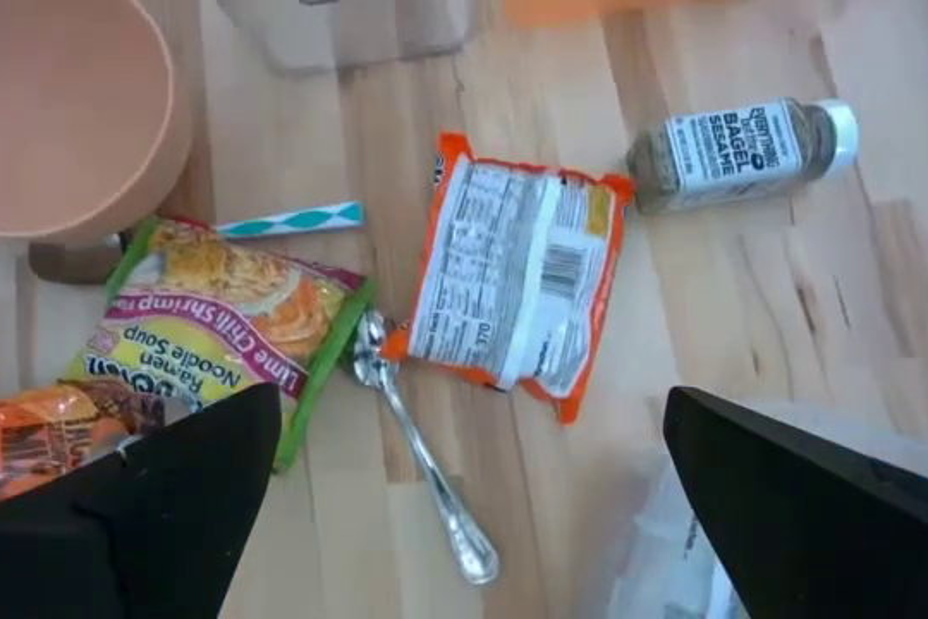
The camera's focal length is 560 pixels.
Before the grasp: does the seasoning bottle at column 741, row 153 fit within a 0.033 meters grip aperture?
no
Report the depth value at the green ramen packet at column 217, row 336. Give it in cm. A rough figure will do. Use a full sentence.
The distance between the lens and the green ramen packet at column 217, row 336 is 29 centimeters.
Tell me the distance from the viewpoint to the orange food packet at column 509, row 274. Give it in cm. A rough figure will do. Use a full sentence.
From the lens, the orange food packet at column 509, row 274 is about 30 centimeters away.
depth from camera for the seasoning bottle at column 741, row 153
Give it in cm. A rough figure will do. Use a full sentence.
Along the camera's viewing axis, the seasoning bottle at column 741, row 153 is 30 centimeters out.
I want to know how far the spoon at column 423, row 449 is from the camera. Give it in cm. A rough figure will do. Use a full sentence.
The spoon at column 423, row 449 appears at a camera distance of 32 centimeters.
